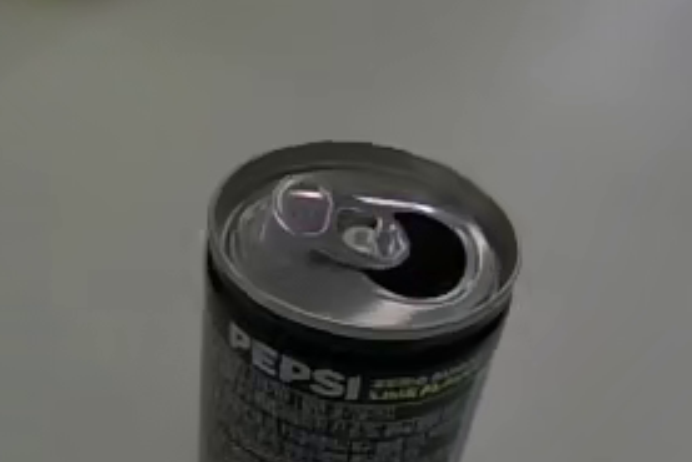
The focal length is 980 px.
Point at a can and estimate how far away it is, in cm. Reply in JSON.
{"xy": [350, 340], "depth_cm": 14.8}
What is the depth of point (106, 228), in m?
0.324
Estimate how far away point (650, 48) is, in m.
0.479
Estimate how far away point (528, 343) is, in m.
0.305
